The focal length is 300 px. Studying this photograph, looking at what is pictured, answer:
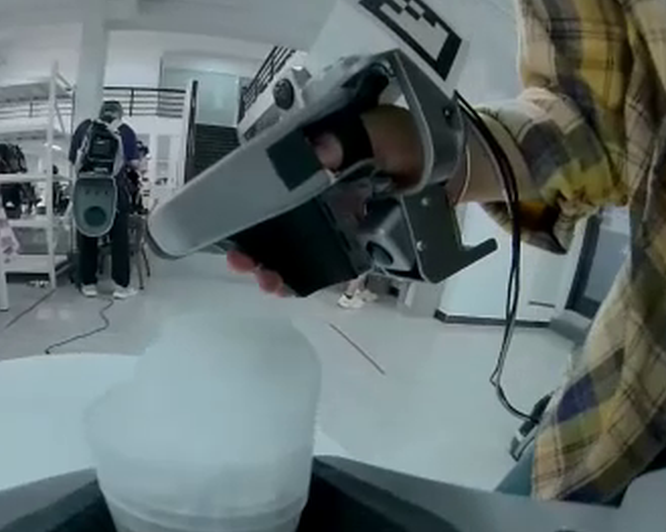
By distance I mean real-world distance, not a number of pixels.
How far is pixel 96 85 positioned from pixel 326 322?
118.15 inches

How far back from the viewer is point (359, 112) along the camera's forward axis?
0.448 feet

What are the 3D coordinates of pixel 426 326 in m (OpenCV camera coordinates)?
(0.911, 0.561, 3.067)

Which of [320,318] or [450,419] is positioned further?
[320,318]

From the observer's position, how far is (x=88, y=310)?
5.381 feet

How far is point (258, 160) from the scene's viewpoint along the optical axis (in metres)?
0.113

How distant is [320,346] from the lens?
2020 mm

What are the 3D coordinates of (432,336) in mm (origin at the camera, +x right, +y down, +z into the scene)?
(898, 602, 2811)

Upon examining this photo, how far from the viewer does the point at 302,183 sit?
0.391ft

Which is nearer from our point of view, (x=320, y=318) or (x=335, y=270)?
(x=335, y=270)

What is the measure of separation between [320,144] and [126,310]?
88.71 inches

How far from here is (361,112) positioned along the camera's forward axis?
0.451ft

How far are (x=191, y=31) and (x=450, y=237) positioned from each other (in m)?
3.621

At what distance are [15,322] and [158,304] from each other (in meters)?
1.066

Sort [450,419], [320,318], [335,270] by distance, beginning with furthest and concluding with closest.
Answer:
[320,318] > [450,419] > [335,270]

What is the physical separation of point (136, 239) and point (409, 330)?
8.571ft

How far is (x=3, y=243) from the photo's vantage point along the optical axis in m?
1.216

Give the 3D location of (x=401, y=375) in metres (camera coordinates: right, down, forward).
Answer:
(0.447, 0.653, 1.900)

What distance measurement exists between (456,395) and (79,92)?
3.832m

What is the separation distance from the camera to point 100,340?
1.337 metres

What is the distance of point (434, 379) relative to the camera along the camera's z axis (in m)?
1.980

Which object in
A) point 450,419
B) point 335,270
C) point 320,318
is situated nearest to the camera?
point 335,270
